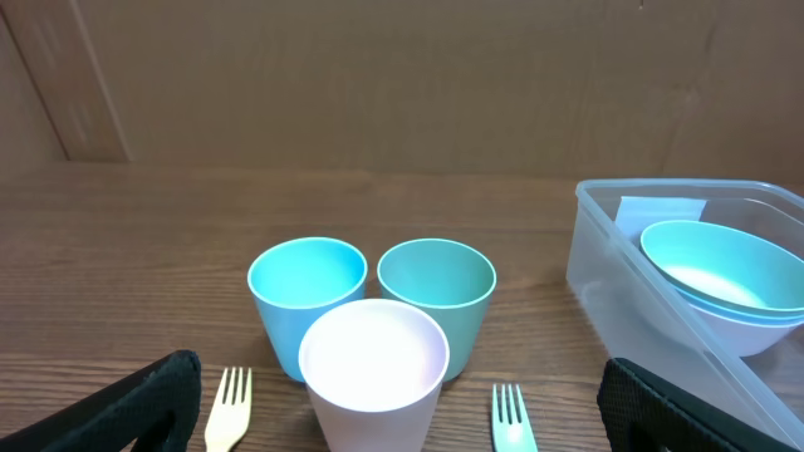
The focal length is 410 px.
What's the sideways correction so the jaws line up with the green fork at pixel <511, 432> (cm)?
=> 6.9 cm right
How much more must the gripper move forward for its fingers to be level with the green fork at pixel <511, 432> (cm)?
=> 10.3 cm
Under 40 cm from my fingertips to the blue cup at pixel <308, 274>? True or false?
=> true
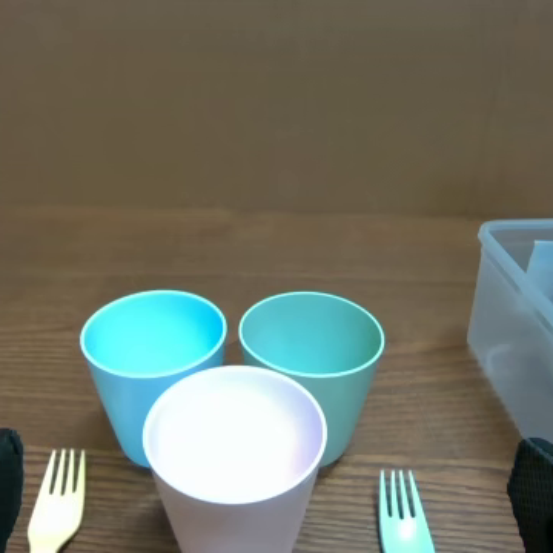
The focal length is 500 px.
What's the sideways correction so the jaws line up with the green fork at pixel <403, 529> (cm)?
=> 6.9 cm right
How much more must the gripper move forward for its fingers to be level with the green fork at pixel <403, 529> (cm)?
=> 10.3 cm
Under 8.8 cm from my fingertips to the blue cup at pixel <154, 335>? True or false?
=> false
